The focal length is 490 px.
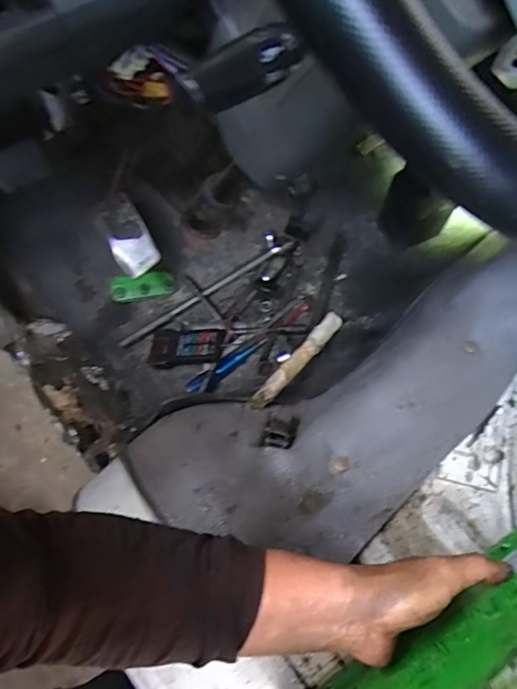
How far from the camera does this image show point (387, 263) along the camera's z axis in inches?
34.56

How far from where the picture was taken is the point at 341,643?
0.35 metres

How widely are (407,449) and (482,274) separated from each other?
0.874 feet

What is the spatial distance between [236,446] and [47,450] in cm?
89.0

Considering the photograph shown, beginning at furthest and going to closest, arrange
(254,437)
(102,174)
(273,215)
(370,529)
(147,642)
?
(273,215) → (102,174) → (254,437) → (370,529) → (147,642)

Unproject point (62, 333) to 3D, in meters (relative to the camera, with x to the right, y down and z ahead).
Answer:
(-0.323, -0.016, 0.854)

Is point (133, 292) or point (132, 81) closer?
point (132, 81)

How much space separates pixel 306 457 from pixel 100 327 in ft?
1.51

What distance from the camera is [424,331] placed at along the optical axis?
0.64m

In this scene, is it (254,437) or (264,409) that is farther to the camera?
(264,409)

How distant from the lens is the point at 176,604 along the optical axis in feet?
1.06

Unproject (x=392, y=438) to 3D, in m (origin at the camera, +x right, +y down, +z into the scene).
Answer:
(0.157, 0.110, 0.560)

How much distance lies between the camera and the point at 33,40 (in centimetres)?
34.5

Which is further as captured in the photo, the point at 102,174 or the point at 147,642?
the point at 102,174

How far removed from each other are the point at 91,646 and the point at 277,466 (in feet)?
0.88

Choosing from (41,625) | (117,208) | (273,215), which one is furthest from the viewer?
(273,215)

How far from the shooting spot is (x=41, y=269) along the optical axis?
808mm

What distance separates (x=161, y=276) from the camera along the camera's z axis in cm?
84.6

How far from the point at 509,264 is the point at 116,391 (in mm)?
616

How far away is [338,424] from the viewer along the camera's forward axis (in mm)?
583

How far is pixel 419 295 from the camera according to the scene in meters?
0.76

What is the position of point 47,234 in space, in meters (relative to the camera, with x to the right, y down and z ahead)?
(-0.323, -0.169, 0.799)

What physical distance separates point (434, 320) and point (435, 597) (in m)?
0.39
